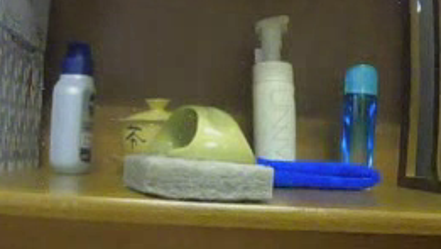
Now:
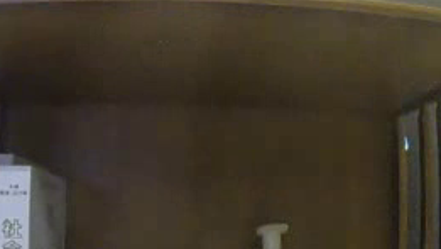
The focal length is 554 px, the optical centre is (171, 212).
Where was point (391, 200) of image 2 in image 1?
[401, 26]
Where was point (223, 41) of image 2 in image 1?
out of view
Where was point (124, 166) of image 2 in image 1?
out of view
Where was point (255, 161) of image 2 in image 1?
out of view
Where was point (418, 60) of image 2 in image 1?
out of view
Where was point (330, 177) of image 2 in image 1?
out of view
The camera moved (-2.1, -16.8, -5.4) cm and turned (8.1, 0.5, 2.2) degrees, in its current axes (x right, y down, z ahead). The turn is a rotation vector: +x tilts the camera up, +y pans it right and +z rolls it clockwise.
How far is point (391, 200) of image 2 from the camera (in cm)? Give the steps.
Same point in image 1: (401, 26)
Lens distortion: too large to triangulate
Depth ~ 69.7 cm
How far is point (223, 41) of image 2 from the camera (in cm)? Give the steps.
Same point in image 1: out of view, so can't triangulate
Depth ~ 45.2 cm
